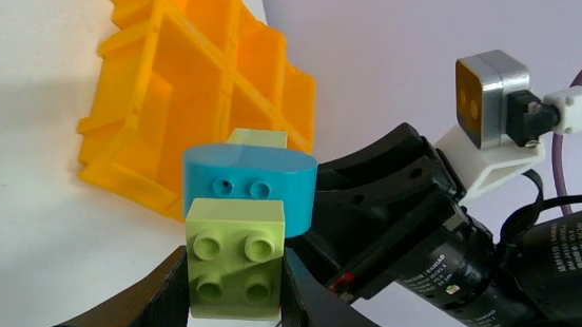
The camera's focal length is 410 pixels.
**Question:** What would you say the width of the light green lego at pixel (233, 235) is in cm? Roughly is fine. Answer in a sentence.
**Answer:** I'd say 3 cm.

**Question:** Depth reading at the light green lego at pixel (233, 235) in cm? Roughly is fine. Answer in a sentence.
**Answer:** It's 13 cm away.

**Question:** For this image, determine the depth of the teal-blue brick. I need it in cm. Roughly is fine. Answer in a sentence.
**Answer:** I'd say 16 cm.

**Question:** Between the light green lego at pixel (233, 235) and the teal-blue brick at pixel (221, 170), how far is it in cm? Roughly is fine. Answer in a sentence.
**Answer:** My estimate is 4 cm.

